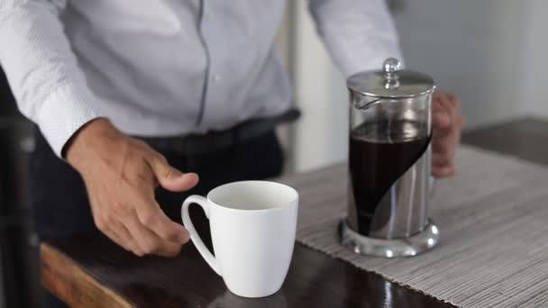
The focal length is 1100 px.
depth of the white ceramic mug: 3.6 ft
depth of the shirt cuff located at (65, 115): 4.0 ft
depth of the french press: 4.0 ft
